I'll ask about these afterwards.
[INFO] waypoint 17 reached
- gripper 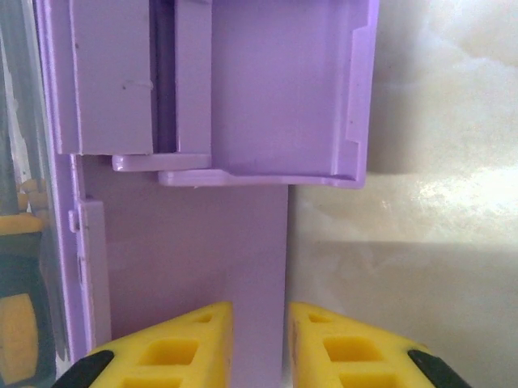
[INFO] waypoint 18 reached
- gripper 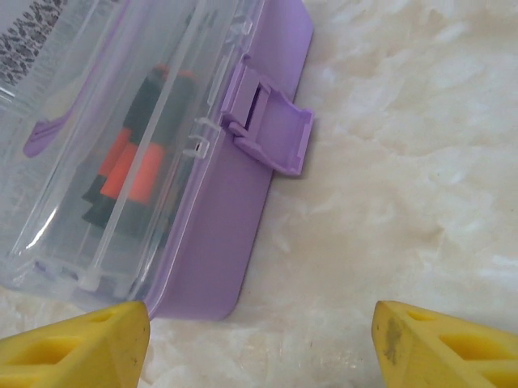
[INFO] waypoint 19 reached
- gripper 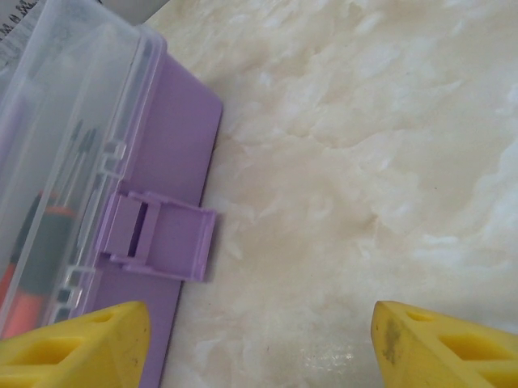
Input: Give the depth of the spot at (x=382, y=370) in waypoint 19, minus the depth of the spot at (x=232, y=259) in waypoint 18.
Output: -107 mm
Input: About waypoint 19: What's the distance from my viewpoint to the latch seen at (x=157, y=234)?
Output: 185 mm
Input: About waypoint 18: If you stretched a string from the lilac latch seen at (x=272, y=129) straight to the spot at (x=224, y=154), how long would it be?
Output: 40 mm
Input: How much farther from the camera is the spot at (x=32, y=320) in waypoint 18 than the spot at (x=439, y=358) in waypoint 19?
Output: 277 mm
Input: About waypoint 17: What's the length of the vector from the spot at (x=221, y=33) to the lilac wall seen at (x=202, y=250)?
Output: 54 mm
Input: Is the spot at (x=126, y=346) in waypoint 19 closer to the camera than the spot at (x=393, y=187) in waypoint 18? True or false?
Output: true
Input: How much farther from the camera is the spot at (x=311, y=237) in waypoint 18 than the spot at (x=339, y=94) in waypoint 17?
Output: 109 mm
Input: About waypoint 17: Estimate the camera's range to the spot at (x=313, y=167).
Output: 88 mm
